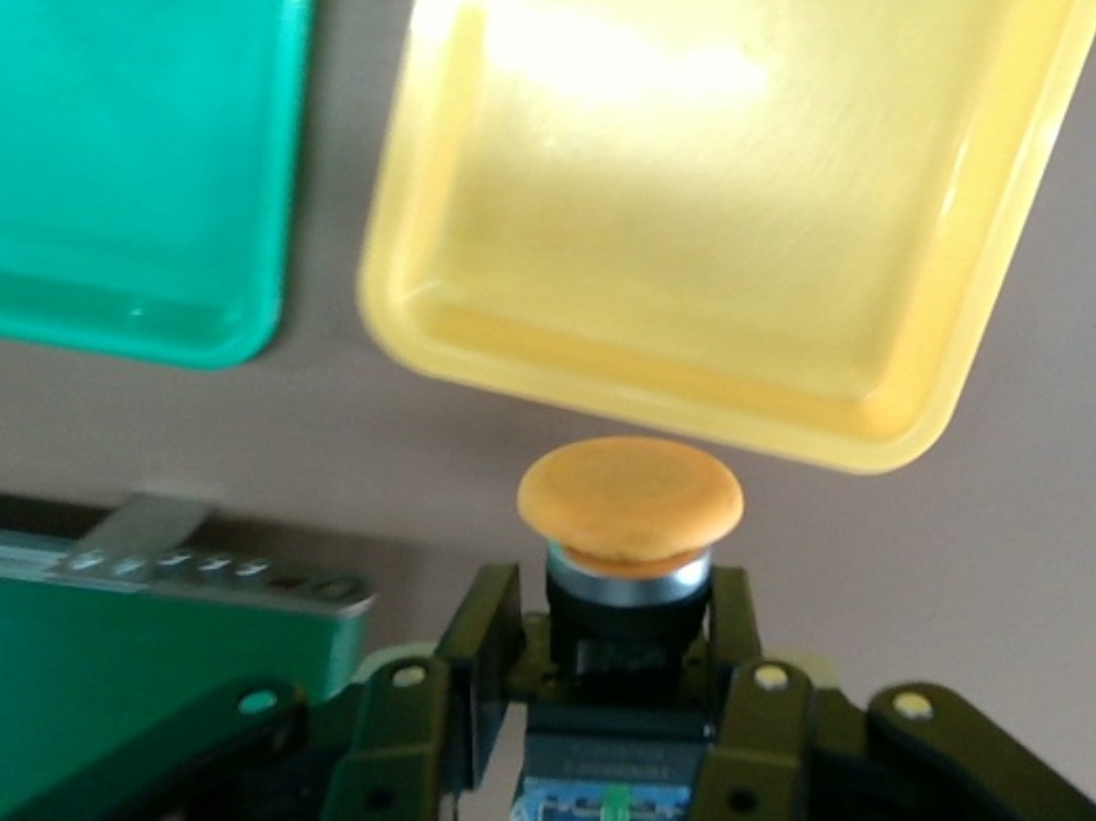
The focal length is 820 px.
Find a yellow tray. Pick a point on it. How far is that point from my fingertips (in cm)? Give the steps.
Where the fingertips would meet: at (617, 616), depth ≈ 16.4 cm
Yellow tray: at (742, 66), depth ≈ 34.9 cm
Forward = object depth − fingertip depth = 34.9 − 16.4 = 18.5 cm
Right of the fingertips ≈ 4.1 cm
Down from the fingertips ≈ -16.9 cm
Total distance = √(forward² + right² + down²) = √(18.5² + 4.1² + (-16.9)²) = 25.4 cm
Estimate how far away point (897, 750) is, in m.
0.102
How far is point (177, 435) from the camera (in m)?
0.363
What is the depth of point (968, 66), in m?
0.360
